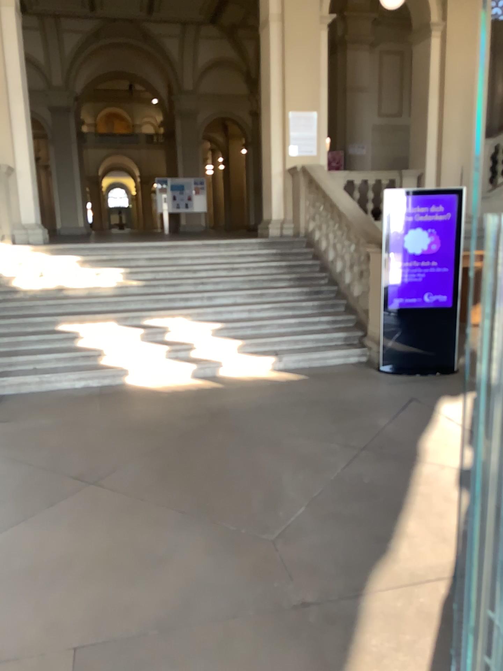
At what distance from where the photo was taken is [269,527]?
9.13 ft

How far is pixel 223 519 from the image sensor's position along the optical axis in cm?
287

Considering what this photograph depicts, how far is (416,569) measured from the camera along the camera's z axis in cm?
244

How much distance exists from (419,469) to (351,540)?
930 millimetres

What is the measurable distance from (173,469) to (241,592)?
4.16 ft

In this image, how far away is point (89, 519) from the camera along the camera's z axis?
9.50 ft

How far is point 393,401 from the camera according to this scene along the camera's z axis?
463cm

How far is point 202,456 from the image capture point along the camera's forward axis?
12.0ft

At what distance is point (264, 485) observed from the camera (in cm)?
323

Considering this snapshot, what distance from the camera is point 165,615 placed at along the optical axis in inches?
85.7

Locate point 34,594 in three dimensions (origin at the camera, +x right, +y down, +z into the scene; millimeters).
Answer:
(-911, 1123, 2307)

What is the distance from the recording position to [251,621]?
213 cm

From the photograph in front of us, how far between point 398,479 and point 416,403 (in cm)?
140

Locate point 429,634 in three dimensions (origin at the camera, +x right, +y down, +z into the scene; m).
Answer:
(0.67, 1.15, 2.05)

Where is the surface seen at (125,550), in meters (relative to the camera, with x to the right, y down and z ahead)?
(-0.59, 1.06, 2.62)

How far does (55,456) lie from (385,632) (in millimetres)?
2466
